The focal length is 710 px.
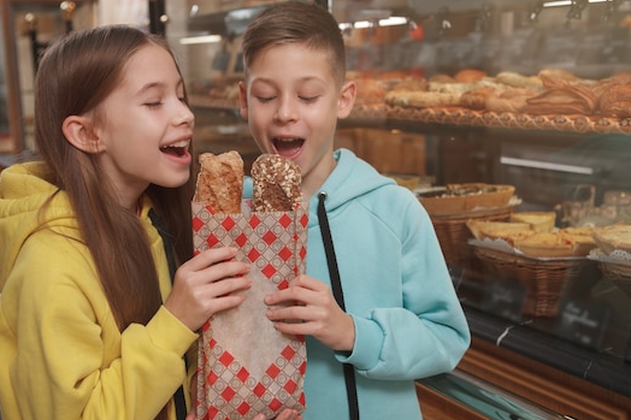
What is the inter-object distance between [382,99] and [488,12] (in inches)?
18.4

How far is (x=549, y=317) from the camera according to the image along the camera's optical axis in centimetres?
177

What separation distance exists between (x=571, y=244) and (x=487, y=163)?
787 mm

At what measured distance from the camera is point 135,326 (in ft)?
3.72

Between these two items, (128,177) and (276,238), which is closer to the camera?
(276,238)

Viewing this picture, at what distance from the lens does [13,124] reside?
21.4 ft

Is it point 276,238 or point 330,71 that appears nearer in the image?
point 276,238

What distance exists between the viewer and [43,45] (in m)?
6.03

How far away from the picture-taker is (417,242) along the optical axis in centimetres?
125

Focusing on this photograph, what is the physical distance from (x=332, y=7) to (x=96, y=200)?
1.51 meters

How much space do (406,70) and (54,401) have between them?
2022 millimetres

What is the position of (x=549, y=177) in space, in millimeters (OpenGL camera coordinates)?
(763, 106, -2305)

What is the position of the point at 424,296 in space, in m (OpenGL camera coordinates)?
(0.19, -0.15, -1.23)

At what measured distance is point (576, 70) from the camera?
230 centimetres

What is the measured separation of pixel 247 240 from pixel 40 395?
1.36 feet

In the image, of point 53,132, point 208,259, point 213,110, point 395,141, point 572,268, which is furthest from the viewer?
point 213,110

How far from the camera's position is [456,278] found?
2.05m

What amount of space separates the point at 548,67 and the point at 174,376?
1.79 metres

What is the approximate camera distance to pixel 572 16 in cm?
208

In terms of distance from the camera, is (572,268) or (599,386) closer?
(599,386)

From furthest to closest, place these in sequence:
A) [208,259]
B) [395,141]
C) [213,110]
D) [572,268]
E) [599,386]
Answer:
[213,110] > [395,141] > [572,268] > [599,386] > [208,259]

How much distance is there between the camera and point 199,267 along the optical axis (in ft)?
3.36

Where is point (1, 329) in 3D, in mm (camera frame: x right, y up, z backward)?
(-528, -201, -1213)
